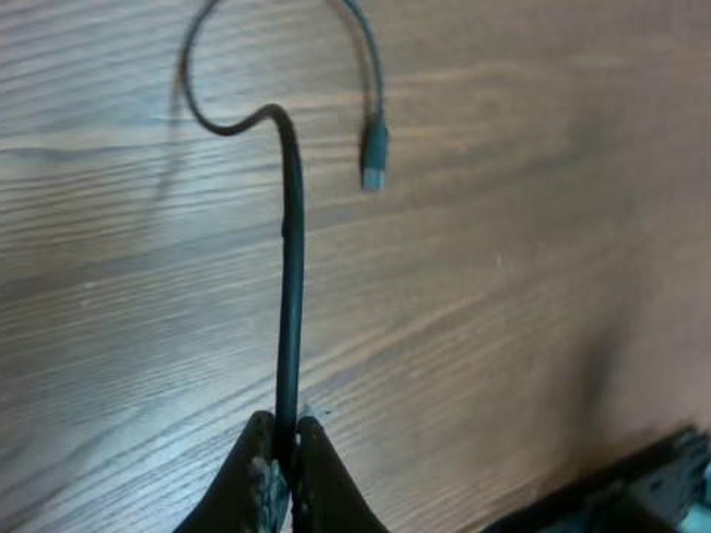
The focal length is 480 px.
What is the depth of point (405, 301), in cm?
34.1
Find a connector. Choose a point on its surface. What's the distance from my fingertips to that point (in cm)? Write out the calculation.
Where the fingertips would meet: pixel (286, 437), depth ≈ 9.5 cm
Connector: pixel (376, 133), depth ≈ 31.2 cm
Forward = object depth - fingertip depth = 31.2 - 9.5 = 21.7 cm
Right of the fingertips ≈ 5.6 cm
Down from the fingertips ≈ -12.0 cm
Distance = sqrt(forward^2 + right^2 + down^2) = sqrt(21.7^2 + 5.6^2 + (-12.0)^2) = 25.4 cm
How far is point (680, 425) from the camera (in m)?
0.474
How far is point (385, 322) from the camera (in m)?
0.339
